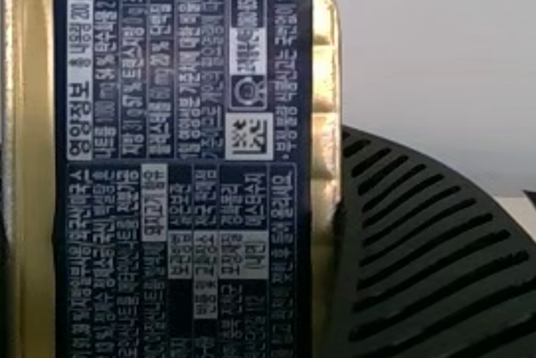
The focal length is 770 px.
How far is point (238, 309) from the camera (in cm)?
10.5
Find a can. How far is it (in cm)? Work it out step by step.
Position in the image: (171, 48)
Endpoints: (4, 205), (335, 205)
Span in the image = 335 - 4 = 331 px
True span ≈ 4.4 cm
Distance from the camera = focal length * true span / span in the image = 770 * 4.4 / 331 = 10.2 cm
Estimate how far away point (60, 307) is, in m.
0.10
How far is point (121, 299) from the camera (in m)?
0.10
